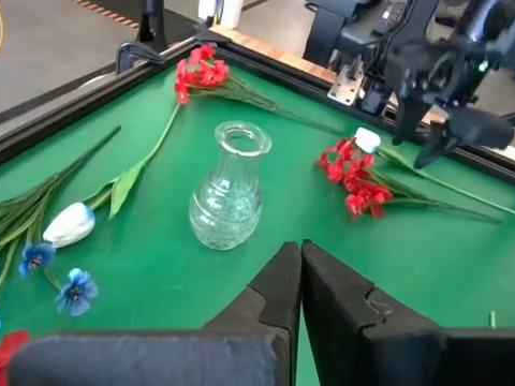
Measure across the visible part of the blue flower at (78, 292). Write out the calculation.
Actual size: about 3.3 cm
Endpoints: (70, 310), (88, 273)
Size in pixels = sqrt((88 - 70)^2 + (310 - 273)^2) = 41 px
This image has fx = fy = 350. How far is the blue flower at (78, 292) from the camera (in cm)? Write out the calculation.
Distance from the camera = focal length * actual size / size in pixels = 350 * 3.3 / 41 = 28.2 cm
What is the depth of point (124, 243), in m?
0.354
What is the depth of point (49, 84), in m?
1.916
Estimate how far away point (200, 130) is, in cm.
51.8
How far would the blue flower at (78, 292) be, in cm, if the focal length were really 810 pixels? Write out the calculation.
Distance from the camera = focal length * actual size / size in pixels = 810 * 3.3 / 41 = 65.2 cm
